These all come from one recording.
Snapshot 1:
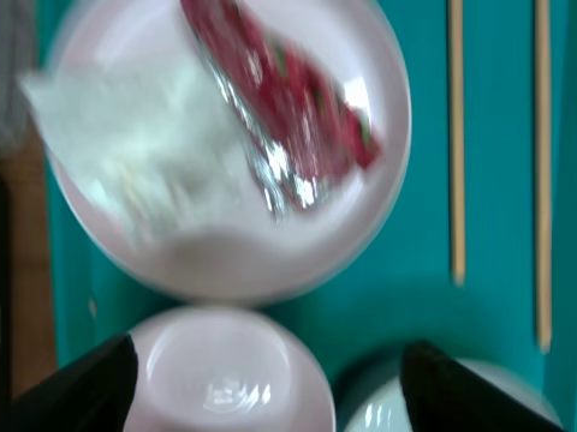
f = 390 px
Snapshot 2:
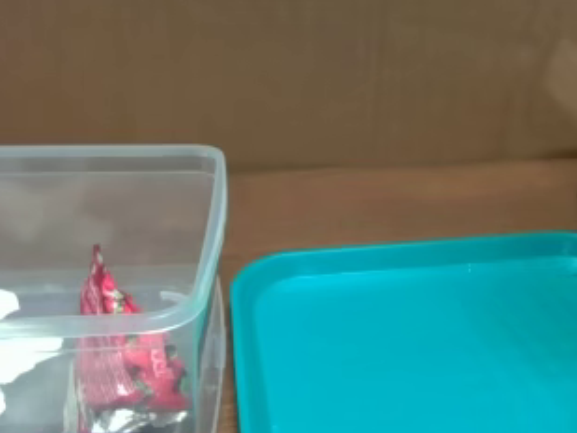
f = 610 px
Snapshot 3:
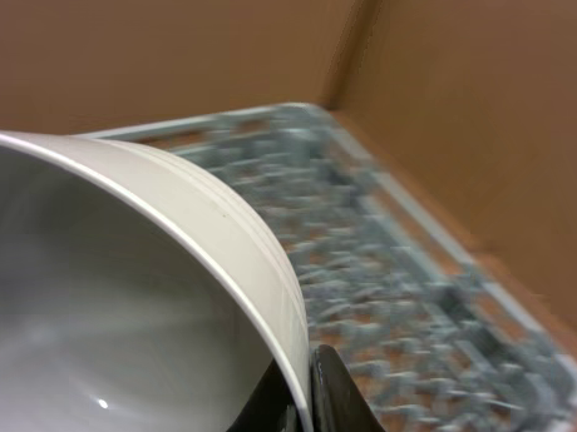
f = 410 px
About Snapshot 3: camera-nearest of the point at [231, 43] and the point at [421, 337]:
The point at [421, 337].
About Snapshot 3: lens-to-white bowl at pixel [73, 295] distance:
5.3 inches.
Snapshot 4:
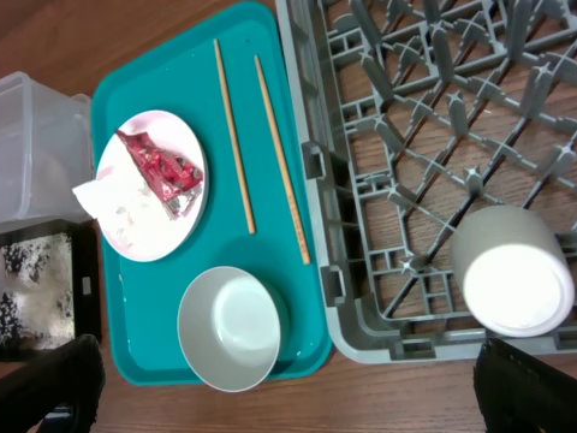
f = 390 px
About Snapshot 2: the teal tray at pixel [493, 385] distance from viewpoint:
13.2 inches.
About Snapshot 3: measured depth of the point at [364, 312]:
17.8 inches.
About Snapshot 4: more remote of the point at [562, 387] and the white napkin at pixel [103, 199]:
The white napkin at pixel [103, 199].
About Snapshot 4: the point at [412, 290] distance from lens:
13.5 inches.
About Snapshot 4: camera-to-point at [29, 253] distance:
23.9 inches.
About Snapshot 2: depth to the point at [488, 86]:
23.5 inches.
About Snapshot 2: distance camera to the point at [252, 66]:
22.5 inches.
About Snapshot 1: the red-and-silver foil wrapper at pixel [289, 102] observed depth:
7.2 inches.
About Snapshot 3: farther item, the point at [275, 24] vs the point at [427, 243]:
The point at [275, 24].
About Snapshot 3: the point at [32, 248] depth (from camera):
5.0 inches.
